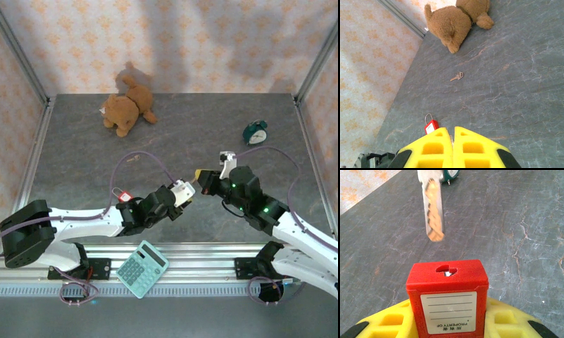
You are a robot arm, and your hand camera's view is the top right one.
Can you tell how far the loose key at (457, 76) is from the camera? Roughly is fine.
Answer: 17 inches
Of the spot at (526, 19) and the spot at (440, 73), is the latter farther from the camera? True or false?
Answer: true
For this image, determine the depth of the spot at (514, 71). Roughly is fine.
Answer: 13 inches
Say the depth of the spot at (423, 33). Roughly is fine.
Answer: 34 inches
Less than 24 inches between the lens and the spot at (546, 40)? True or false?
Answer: true
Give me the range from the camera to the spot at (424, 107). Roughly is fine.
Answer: 19 inches
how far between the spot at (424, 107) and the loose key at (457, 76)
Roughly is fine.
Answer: 6 inches
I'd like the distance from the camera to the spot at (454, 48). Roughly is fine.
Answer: 20 inches
